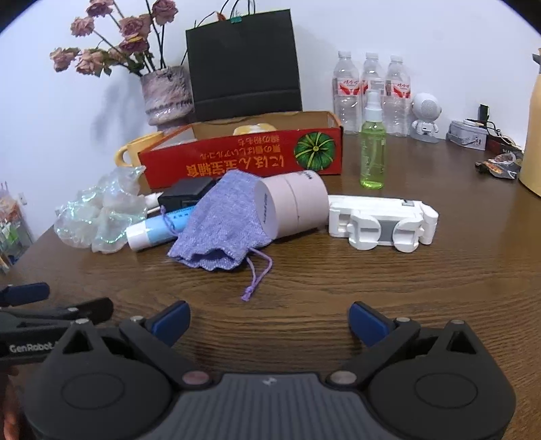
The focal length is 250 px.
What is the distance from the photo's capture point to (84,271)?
231 mm

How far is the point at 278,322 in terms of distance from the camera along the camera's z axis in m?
0.162

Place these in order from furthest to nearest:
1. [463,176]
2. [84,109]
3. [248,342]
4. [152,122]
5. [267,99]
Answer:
[84,109] → [152,122] → [267,99] → [463,176] → [248,342]

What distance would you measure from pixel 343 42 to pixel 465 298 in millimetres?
650

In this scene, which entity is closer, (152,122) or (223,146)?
(223,146)

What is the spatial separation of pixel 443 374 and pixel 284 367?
101 mm

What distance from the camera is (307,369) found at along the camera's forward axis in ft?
0.431

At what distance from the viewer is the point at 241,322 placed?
0.542 ft

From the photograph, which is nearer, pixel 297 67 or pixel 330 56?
pixel 297 67

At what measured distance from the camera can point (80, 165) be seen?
2.599 ft

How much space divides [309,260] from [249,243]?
55mm

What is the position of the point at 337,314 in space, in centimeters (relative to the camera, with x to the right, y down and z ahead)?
(4.5, 4.7, 16.1)

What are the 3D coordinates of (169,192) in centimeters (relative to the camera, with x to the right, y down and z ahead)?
(-12.8, -6.4, 29.4)

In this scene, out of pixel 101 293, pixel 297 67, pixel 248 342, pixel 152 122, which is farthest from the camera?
pixel 152 122

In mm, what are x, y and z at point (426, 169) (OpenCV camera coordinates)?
(270, -130, 366)

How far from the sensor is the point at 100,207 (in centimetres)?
25.6

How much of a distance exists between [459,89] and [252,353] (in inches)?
32.47

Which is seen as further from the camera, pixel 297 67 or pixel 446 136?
pixel 446 136

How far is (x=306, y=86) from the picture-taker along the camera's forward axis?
57.1 cm

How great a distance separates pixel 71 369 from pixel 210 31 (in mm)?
644

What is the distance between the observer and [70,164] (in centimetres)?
79.1

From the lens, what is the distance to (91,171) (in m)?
0.806

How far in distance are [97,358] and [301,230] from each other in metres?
0.189
